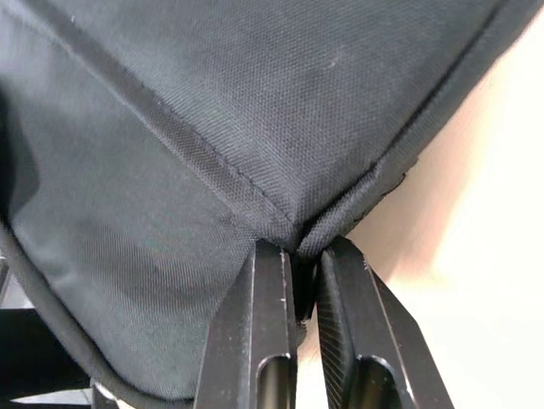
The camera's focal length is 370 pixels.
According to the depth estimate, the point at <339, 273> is 7.4 cm from the camera.
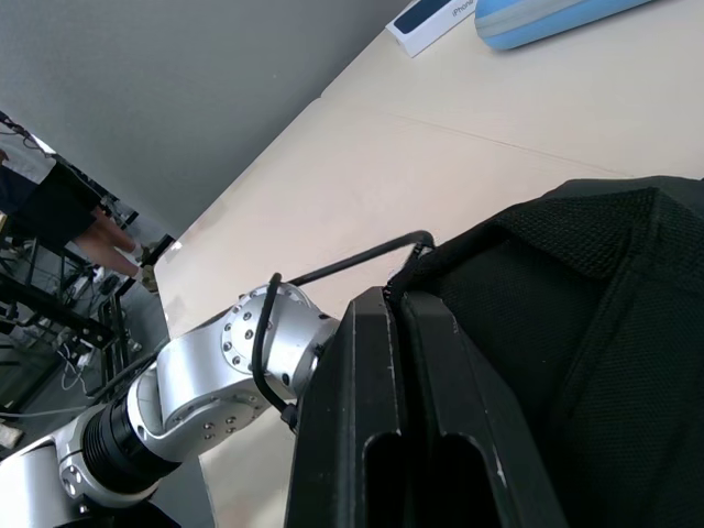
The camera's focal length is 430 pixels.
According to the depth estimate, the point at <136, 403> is 24.3 cm from the camera.
